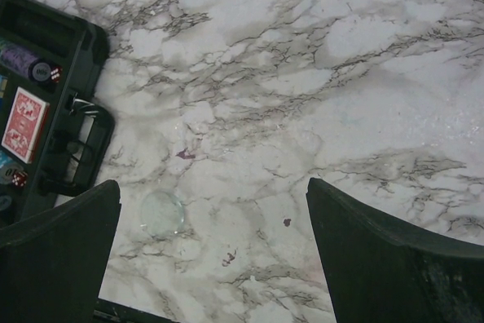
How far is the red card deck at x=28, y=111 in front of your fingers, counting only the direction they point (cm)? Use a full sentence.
Projected onto the approach axis, the distance from the fingertips to the red card deck at x=28, y=111 comes to 23.9 cm.
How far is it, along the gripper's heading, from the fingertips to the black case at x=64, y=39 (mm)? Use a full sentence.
The forward offset of the black case at x=64, y=39 from the gripper's fingertips along the approach axis is 333 mm.
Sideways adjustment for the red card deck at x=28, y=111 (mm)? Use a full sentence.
The left-right offset of the red card deck at x=28, y=111 with respect to the end effector is 265 mm left.
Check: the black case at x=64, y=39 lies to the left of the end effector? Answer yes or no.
yes
